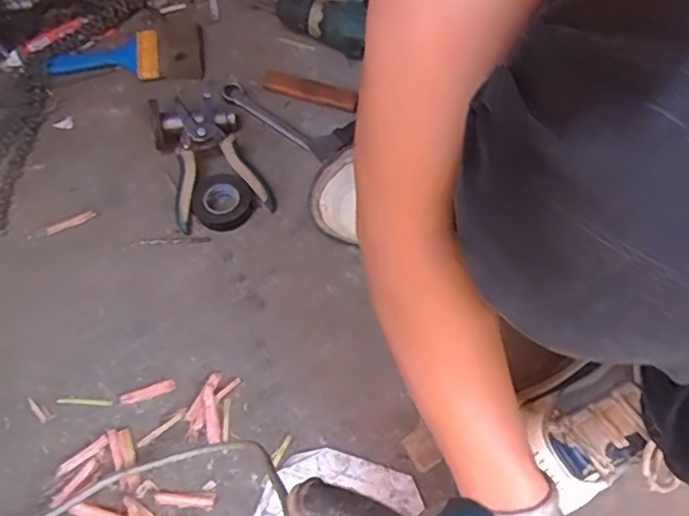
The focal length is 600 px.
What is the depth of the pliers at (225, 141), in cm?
65.4
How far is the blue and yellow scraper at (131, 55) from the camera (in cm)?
72.1
